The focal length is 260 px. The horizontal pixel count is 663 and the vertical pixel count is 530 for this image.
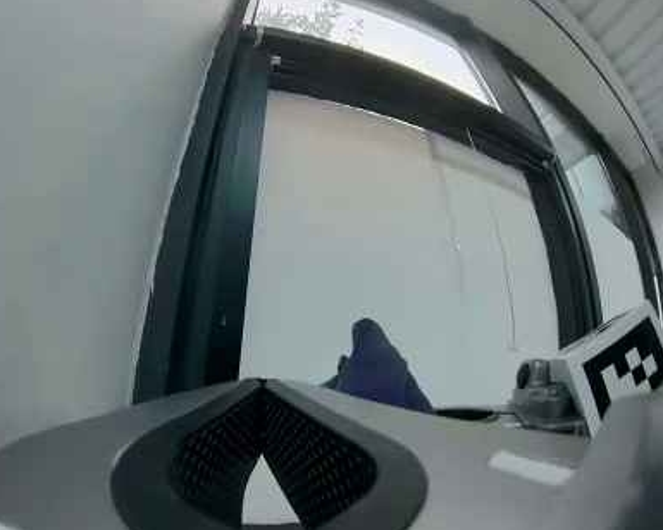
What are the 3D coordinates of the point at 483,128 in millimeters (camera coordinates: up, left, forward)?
(303, -362, 551)

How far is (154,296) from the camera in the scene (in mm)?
205

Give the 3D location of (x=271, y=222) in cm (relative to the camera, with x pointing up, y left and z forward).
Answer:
(6.3, 8.7, 37.3)

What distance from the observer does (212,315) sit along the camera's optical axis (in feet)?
0.76

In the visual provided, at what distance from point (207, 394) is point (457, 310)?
47.0cm

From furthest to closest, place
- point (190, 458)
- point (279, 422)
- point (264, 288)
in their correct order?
point (264, 288), point (279, 422), point (190, 458)

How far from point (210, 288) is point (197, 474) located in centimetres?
20.1

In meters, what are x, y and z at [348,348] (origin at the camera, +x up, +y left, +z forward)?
(-0.118, -0.027, 0.368)

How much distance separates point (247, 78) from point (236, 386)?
1.396 feet

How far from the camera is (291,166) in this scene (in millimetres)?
417

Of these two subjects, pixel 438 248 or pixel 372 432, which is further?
pixel 438 248

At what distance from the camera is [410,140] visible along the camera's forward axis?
0.56 meters

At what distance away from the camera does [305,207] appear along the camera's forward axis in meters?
0.40

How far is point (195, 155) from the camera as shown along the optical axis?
0.849 ft

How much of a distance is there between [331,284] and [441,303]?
0.21 meters

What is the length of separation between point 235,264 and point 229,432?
0.647ft

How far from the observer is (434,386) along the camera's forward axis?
1.343 feet

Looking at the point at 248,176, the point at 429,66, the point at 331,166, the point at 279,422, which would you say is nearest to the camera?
the point at 279,422

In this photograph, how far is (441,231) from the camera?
50.6 cm

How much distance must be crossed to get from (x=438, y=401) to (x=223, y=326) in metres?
0.37

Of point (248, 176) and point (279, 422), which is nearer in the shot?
point (279, 422)

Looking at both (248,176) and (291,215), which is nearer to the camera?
(248,176)

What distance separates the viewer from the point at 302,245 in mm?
383
